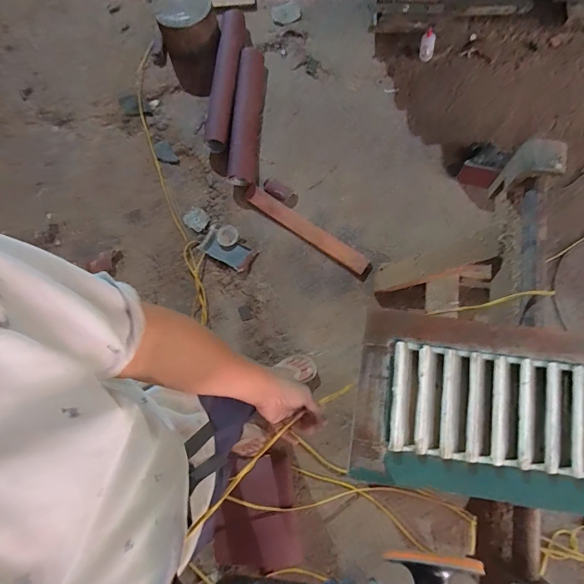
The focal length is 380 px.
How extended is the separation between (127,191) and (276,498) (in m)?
1.359

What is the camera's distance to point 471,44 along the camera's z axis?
176.3 centimetres

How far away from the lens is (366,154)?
160.5 cm

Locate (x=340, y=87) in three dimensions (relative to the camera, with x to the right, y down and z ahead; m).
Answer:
(0.216, -0.888, 1.730)

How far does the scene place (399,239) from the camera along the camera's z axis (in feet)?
5.024

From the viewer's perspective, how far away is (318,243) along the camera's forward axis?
149.6 centimetres

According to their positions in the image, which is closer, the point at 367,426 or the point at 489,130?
the point at 367,426

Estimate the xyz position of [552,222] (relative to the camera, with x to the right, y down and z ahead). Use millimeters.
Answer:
(1032, -269, 1479)

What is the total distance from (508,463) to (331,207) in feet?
3.753

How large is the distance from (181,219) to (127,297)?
4.255 feet

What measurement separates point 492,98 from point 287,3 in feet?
3.435

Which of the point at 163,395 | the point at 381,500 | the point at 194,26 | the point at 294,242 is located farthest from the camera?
the point at 194,26

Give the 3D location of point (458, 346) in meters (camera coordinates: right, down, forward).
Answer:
(0.277, 0.092, 0.608)

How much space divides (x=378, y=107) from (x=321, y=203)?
0.532m

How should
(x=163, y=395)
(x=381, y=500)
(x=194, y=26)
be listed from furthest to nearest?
(x=194, y=26), (x=381, y=500), (x=163, y=395)

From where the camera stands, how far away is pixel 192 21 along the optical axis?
1.698m

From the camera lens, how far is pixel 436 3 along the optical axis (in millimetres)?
1535

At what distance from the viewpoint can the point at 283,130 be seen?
1665 mm

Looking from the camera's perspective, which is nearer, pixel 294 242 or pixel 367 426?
pixel 367 426

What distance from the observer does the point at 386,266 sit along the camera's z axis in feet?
4.487

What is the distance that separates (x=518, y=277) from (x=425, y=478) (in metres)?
0.470

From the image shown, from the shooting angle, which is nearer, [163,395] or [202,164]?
[163,395]

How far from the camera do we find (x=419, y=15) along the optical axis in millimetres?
1605
